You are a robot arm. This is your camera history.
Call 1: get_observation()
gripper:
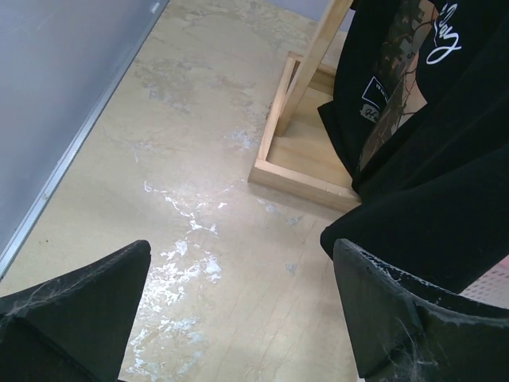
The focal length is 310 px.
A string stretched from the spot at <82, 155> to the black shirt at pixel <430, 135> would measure 0.430 meters.
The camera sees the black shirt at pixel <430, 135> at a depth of 0.254 meters.
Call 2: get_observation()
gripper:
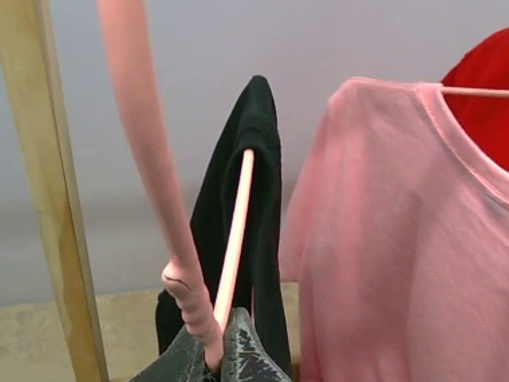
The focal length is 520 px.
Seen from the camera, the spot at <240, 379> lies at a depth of 0.089 meters.
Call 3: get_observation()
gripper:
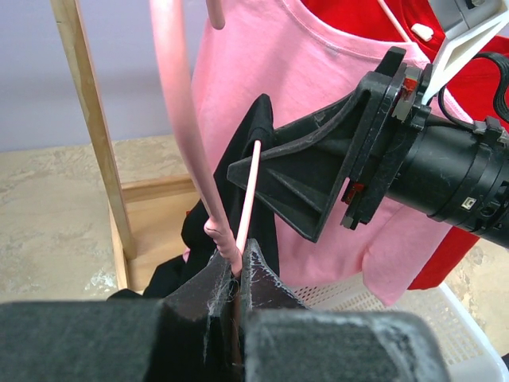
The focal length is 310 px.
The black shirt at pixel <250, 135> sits 0.238 meters from the camera.
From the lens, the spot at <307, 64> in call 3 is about 0.373 meters away.
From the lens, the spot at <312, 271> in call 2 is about 0.460 meters away.
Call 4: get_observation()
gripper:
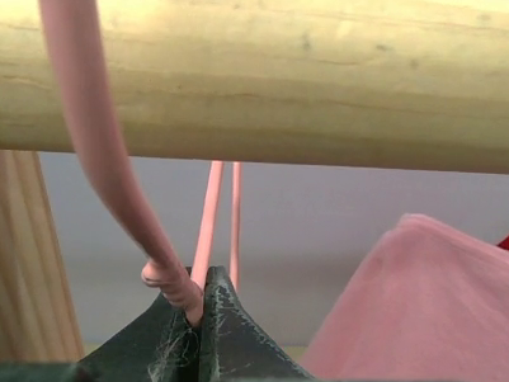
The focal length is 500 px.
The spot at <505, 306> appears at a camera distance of 0.262 meters.
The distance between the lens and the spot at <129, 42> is 0.064 meters.
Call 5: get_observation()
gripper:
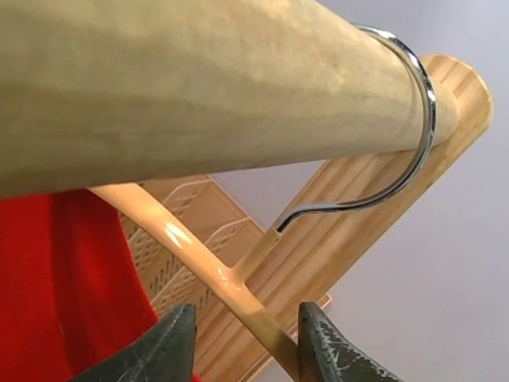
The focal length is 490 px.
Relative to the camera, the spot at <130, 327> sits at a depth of 0.156 meters.
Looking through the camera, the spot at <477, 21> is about 0.536 meters away.
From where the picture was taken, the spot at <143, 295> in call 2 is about 0.745 meters away.
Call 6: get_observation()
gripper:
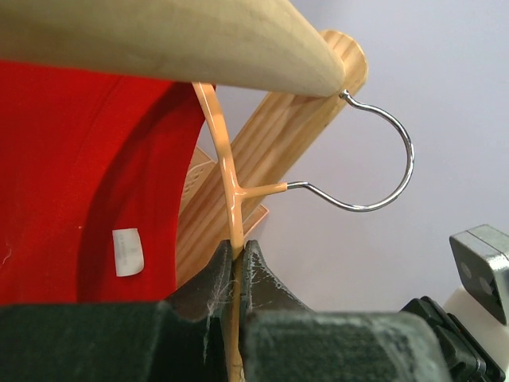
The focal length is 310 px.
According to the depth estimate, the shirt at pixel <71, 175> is 0.175 meters from the camera.
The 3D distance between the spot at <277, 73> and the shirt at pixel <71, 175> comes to 0.145 meters.
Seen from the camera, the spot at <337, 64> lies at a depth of 0.161 meters.
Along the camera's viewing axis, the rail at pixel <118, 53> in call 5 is 0.034 meters out.
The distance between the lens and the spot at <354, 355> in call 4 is 0.363 meters.
